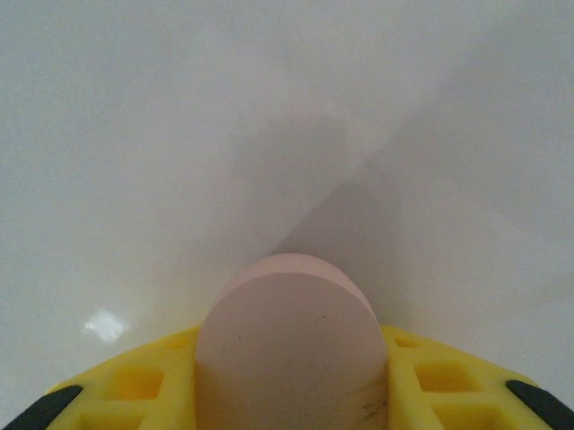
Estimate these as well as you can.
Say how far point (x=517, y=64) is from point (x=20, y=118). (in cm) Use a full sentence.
Measured point to point, point (x=517, y=64) and point (x=20, y=118) are 12.4 centimeters apart.
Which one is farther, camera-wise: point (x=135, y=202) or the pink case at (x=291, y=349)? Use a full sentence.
Given point (x=135, y=202) and the pink case at (x=291, y=349), the farther one from the lens is point (x=135, y=202).
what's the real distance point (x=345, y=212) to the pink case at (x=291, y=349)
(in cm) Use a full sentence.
Point (x=345, y=212) and the pink case at (x=291, y=349) sit about 3.8 centimeters from each other.
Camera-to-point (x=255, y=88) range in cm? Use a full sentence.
Point (x=255, y=88) appears at a camera distance of 8.6 centimeters.
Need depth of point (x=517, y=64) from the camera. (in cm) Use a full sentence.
Measured from the camera, point (x=517, y=64) is 8.6 centimeters away.
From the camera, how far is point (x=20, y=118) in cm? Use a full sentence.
The range from the camera to point (x=20, y=118) is 8.7 centimeters.
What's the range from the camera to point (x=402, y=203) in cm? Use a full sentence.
The scene depth at point (x=402, y=203) is 9.1 centimeters.
